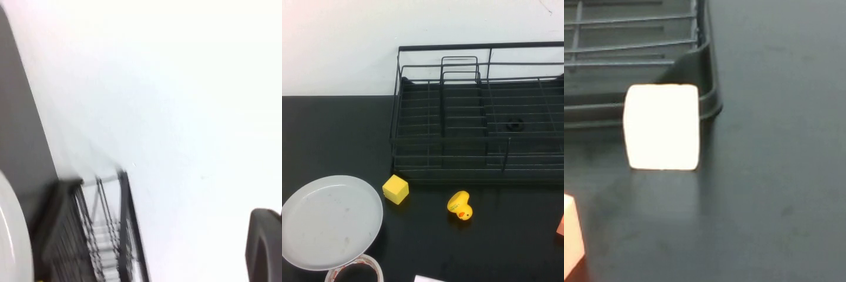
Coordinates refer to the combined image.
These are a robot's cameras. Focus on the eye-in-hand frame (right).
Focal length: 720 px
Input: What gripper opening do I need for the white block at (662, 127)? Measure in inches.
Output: Around 1.6 in
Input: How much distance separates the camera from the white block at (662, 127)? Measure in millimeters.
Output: Around 373 mm
